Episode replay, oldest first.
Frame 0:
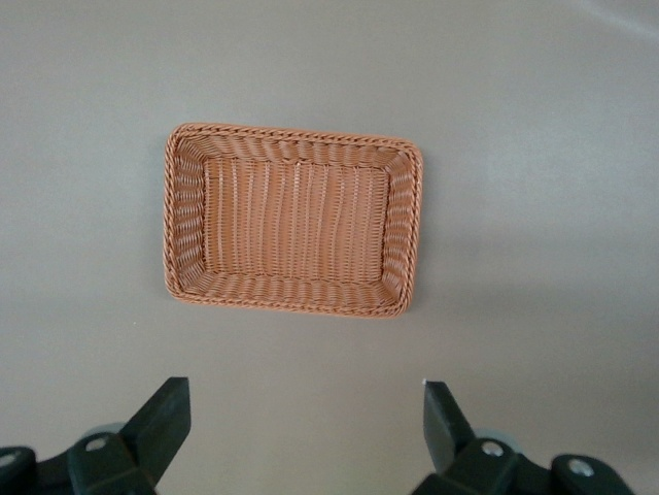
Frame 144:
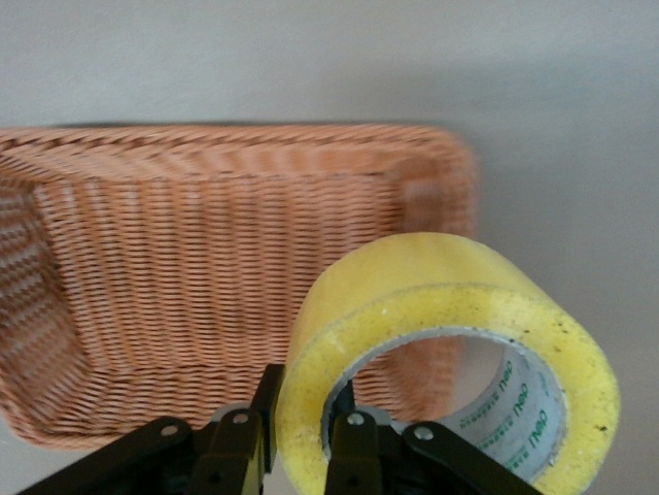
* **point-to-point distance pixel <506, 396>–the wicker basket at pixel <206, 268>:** 23.8 cm
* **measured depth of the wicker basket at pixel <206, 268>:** 31.9 cm
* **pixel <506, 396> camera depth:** 15.9 cm
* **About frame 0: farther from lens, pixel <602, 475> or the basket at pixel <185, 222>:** The basket at pixel <185, 222>
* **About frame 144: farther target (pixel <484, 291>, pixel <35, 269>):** Pixel <35, 269>
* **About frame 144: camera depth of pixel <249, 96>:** 27.4 cm
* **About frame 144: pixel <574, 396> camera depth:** 11.8 cm
